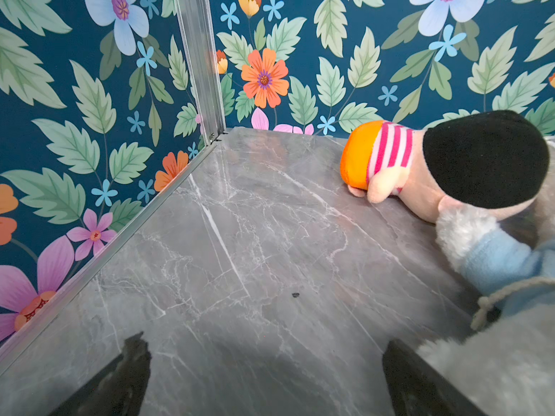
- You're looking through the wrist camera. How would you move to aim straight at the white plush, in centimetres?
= right by 9 / down by 0
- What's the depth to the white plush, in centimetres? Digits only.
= 9
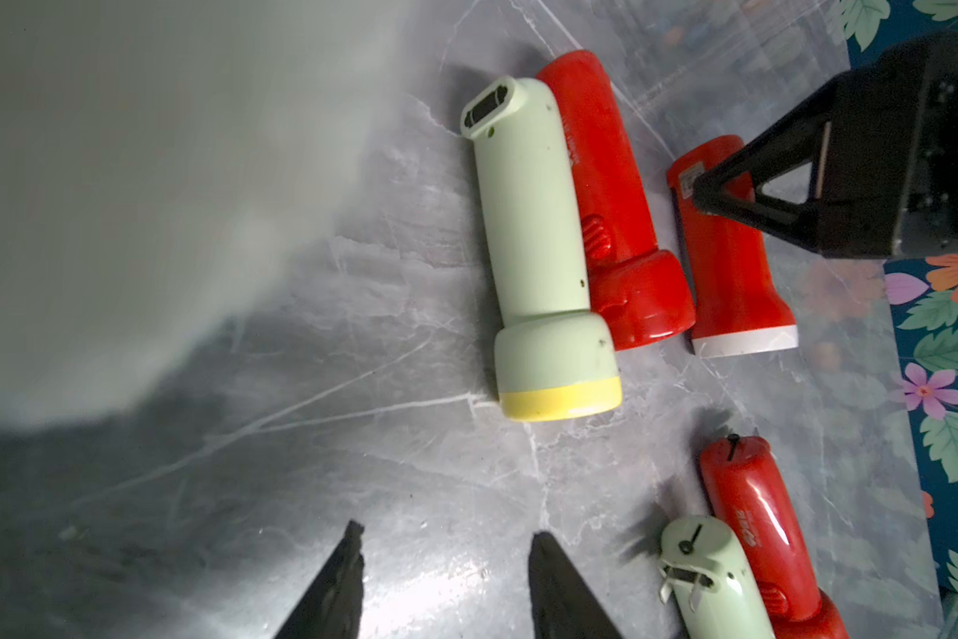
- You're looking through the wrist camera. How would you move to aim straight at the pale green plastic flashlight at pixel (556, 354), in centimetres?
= right by 3 / up by 2
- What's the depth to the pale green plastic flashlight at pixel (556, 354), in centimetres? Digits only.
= 13
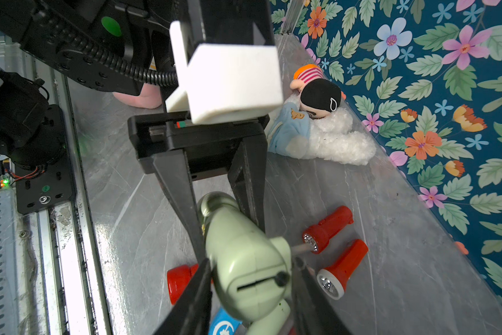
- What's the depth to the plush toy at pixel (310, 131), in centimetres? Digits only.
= 40
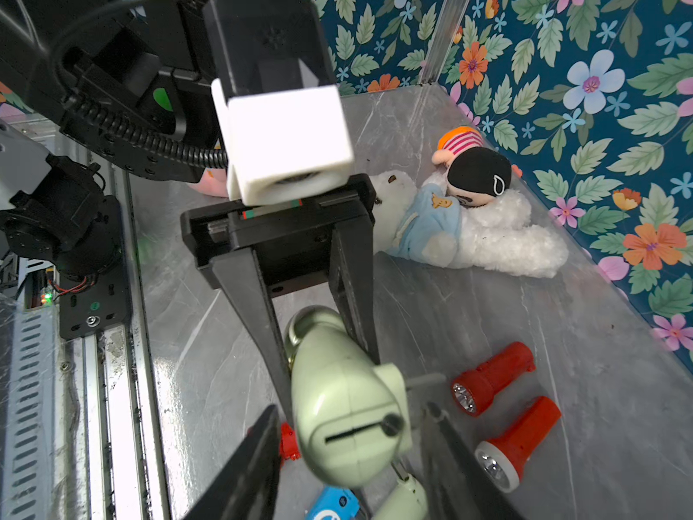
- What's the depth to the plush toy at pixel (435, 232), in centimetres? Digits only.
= 37
